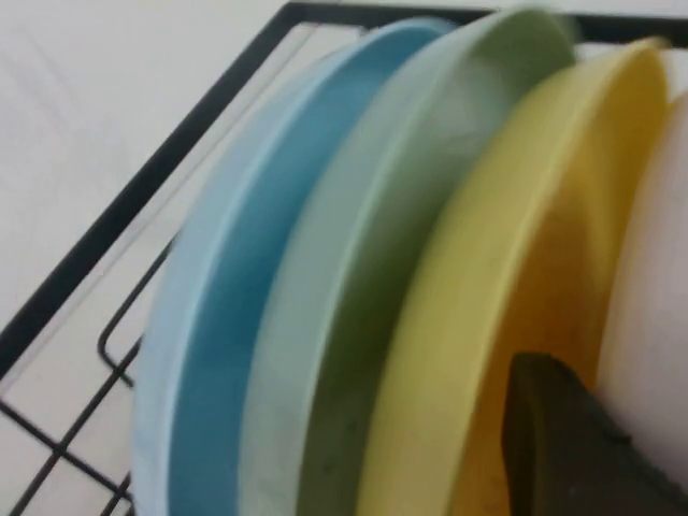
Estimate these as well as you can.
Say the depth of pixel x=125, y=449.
Around 13.7 inches
